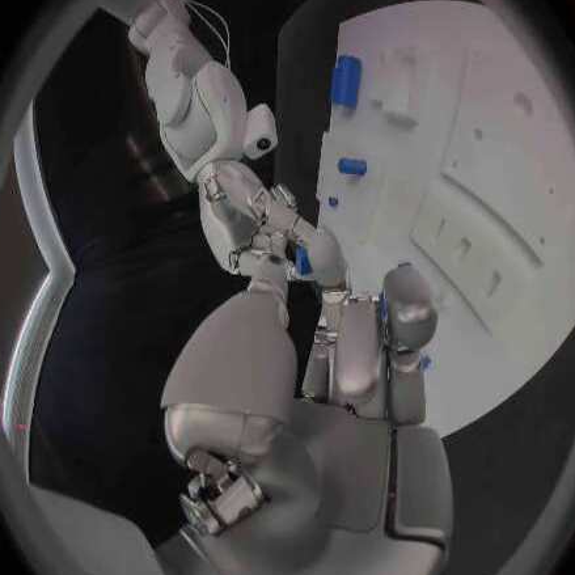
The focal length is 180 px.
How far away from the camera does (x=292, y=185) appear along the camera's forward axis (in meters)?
0.434

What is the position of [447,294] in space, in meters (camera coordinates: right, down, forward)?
(0.159, 0.003, 0.137)

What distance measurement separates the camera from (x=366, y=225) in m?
0.222

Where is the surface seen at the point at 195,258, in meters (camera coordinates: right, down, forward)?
(-0.629, -0.163, 1.154)

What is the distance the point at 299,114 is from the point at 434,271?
1.219 ft

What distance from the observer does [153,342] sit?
0.774 meters

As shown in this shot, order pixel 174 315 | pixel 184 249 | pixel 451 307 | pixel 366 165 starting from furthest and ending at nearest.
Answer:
pixel 184 249 > pixel 174 315 > pixel 366 165 > pixel 451 307

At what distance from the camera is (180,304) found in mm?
919

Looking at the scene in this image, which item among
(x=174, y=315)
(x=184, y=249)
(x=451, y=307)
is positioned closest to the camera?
(x=451, y=307)

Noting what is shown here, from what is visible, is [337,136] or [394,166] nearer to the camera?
[394,166]

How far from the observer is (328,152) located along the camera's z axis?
264 millimetres

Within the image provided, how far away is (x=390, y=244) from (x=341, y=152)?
0.437ft

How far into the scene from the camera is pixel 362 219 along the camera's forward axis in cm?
22.7

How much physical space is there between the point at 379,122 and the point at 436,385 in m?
0.264

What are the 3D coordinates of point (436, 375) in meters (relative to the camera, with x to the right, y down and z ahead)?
(0.175, 0.081, 0.157)

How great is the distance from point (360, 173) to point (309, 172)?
177mm

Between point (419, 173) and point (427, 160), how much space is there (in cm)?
1.4

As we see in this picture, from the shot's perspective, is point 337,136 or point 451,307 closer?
point 451,307

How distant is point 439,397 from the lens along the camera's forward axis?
153mm

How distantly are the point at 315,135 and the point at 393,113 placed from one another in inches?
7.48

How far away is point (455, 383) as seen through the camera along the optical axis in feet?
0.436

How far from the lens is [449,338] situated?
13.8 centimetres

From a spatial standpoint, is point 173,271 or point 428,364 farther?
point 173,271
